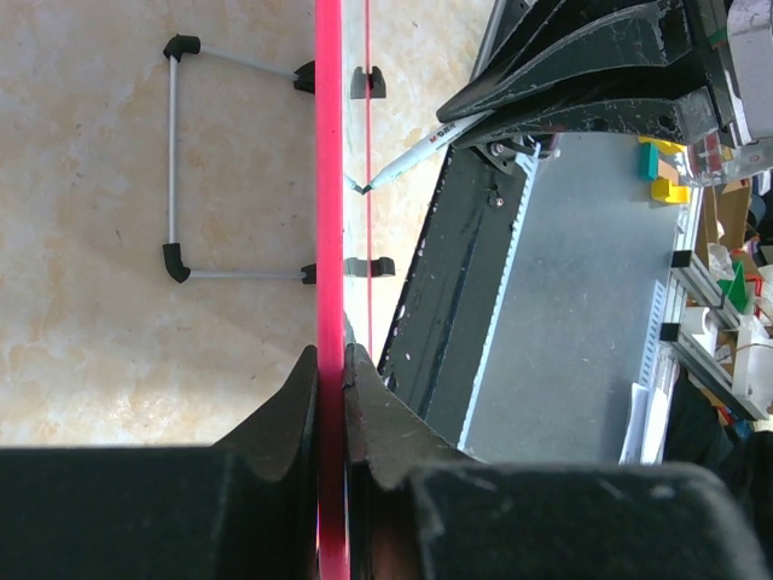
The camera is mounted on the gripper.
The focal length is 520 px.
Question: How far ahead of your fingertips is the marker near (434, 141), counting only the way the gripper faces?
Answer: Around 15.7 centimeters forward.

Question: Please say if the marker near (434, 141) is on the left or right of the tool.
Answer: The marker near (434, 141)? right.

